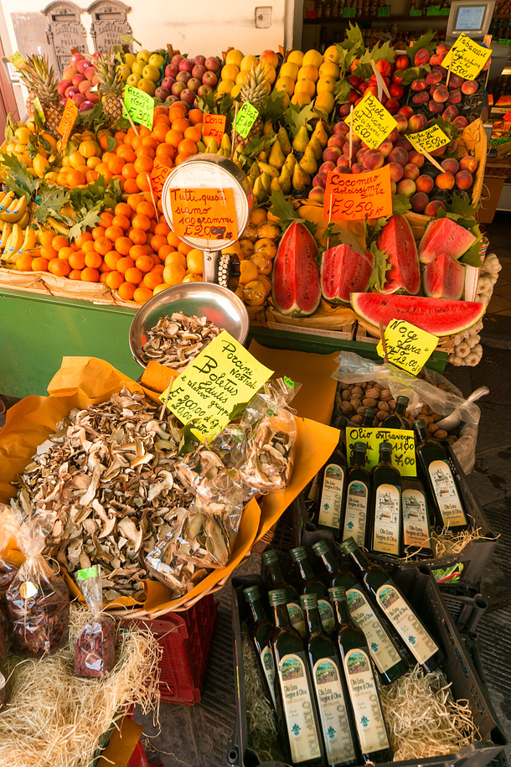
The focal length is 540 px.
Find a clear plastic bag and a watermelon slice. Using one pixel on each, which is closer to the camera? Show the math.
Clear plastic bag: pixel (418, 397), depth ≈ 141.8 cm
Watermelon slice: pixel (418, 311), depth ≈ 159.9 cm
Comparison: 141.8 < 159.9
Closer: clear plastic bag
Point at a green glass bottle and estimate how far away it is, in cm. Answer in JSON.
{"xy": [360, 683], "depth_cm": 90.6}
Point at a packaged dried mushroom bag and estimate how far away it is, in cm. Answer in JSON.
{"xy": [37, 599], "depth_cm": 88.2}
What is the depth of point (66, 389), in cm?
127.3
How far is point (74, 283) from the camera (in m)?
1.907
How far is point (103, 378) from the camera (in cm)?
131.2
